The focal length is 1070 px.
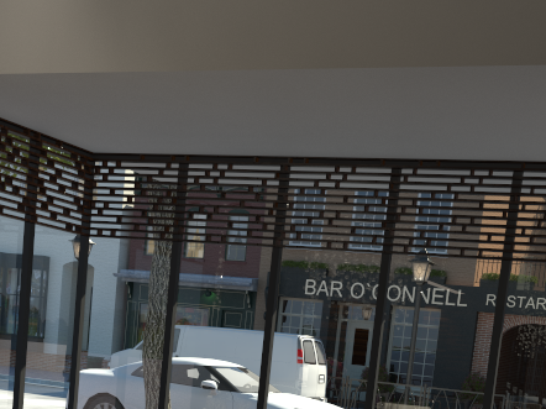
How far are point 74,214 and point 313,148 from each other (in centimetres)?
219

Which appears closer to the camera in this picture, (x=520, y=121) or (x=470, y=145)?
(x=520, y=121)

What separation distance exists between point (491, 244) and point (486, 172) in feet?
1.60

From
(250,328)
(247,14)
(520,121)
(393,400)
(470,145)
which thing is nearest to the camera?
(247,14)

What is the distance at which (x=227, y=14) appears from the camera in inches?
238

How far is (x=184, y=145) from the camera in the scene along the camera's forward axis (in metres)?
8.25

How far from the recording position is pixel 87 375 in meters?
8.80

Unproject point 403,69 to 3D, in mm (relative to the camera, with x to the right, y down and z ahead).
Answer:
(639, -629, 5644)

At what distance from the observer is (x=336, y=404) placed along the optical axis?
788 cm

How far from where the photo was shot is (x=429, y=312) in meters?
7.72

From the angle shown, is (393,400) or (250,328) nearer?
(393,400)

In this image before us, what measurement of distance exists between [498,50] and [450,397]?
9.66 feet

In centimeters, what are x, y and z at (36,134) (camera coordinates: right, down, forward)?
(-176, -50, 834)

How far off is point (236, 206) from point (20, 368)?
2063mm

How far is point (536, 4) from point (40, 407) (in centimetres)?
500

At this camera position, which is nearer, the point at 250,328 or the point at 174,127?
the point at 174,127

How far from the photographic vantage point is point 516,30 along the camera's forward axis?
5403 mm

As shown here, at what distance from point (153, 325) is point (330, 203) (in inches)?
68.9

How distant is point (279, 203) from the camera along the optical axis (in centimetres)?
829

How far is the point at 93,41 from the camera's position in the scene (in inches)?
251

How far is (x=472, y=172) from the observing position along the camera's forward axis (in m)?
7.69

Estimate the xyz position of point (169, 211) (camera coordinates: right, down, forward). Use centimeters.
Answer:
(-81, 6, 862)

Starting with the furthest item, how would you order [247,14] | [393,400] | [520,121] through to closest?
[393,400] → [520,121] → [247,14]
